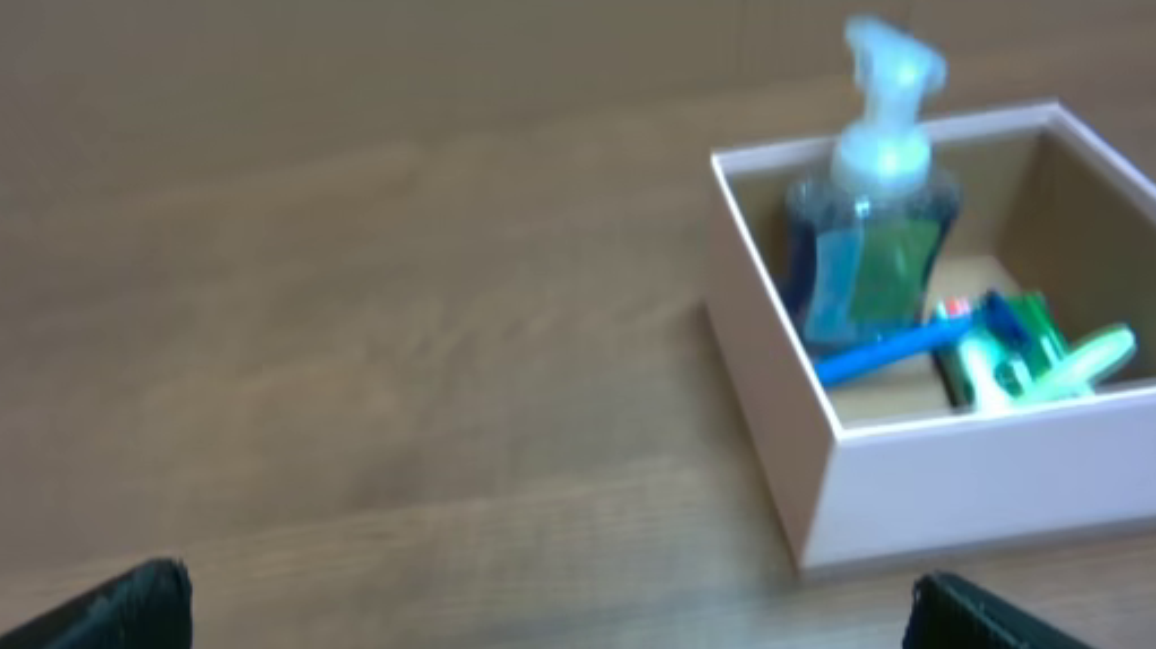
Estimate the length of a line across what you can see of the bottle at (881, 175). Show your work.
True size ≈ 16.3 cm
Edges: (822, 353), (924, 46)
Size in the image = √((924 − 822)² + (353 − 46)²) = 324 px
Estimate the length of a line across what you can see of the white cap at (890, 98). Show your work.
True size ≈ 6.9 cm
Edges: (881, 194), (897, 32)
Size in the image = √((897 − 881)² + (194 − 32)²) = 163 px
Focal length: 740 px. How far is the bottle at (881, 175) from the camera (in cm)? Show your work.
Depth = focal length × true size ÷ size in the image = 740 × 16.3 ÷ 324 = 37.2 cm
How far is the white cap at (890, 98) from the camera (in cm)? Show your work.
Depth = focal length × true size ÷ size in the image = 740 × 6.9 ÷ 163 = 31.3 cm
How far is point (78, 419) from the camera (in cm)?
45.2
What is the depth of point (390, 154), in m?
0.627
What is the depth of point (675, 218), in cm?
52.1
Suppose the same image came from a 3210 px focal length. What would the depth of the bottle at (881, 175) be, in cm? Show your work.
Depth = focal length × true size ÷ size in the image = 3210 × 16.3 ÷ 324 = 161.5 cm
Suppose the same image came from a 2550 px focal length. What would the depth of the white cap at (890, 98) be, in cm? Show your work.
Depth = focal length × true size ÷ size in the image = 2550 × 6.9 ÷ 163 = 107.9 cm
